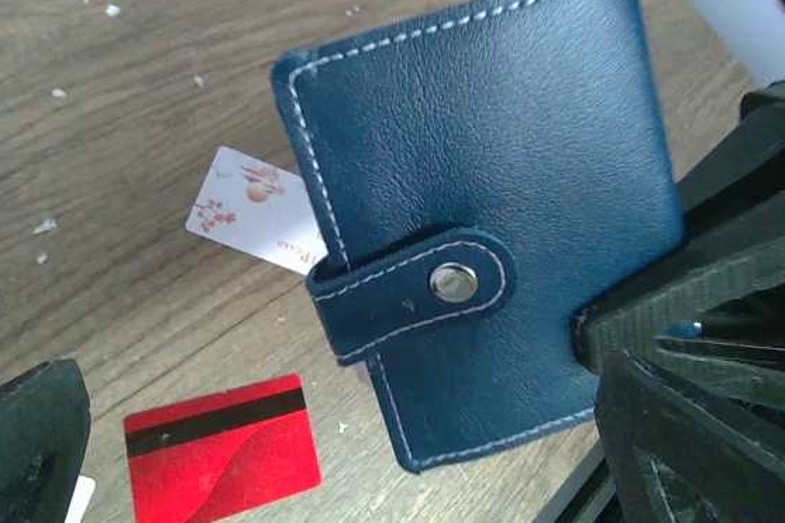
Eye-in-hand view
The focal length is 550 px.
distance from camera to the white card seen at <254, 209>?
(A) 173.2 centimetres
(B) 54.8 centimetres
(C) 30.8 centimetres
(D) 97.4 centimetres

(C) 30.8 centimetres

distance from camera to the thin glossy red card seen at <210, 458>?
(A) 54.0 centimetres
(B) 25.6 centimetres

(B) 25.6 centimetres

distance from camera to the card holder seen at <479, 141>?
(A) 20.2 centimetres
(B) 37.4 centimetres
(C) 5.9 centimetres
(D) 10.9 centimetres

(D) 10.9 centimetres

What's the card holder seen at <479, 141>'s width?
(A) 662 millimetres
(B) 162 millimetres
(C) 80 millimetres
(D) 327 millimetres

(C) 80 millimetres

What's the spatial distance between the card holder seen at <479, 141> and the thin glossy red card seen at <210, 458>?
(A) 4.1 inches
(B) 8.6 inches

(B) 8.6 inches

